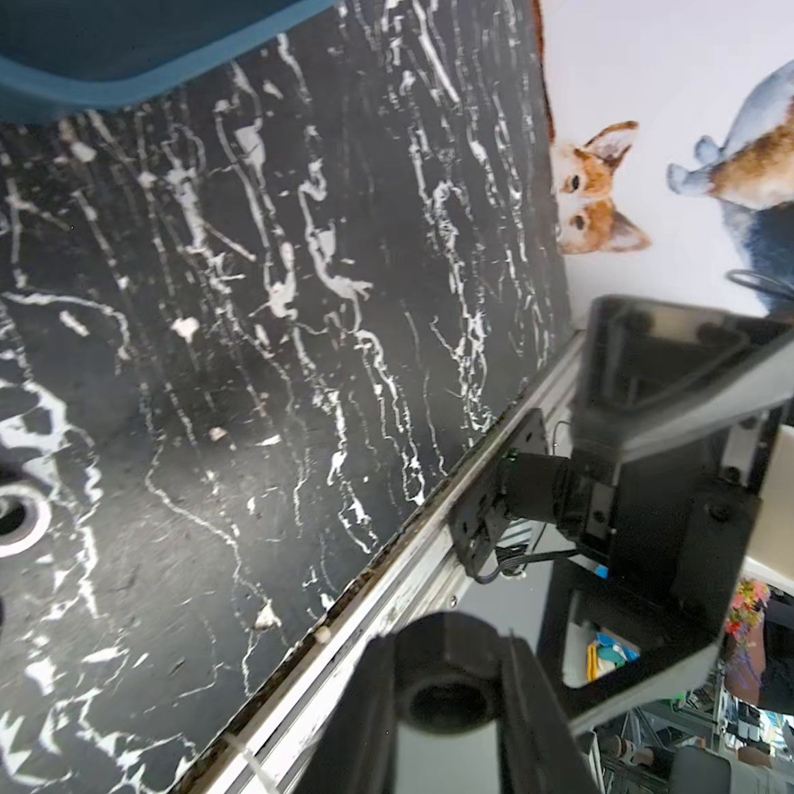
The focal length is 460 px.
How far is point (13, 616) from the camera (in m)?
0.170
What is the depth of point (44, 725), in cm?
17.9
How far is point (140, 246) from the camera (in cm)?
20.2
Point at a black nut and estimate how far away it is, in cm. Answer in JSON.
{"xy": [449, 666], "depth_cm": 8.5}
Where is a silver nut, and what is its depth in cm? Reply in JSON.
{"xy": [6, 512], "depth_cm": 16.8}
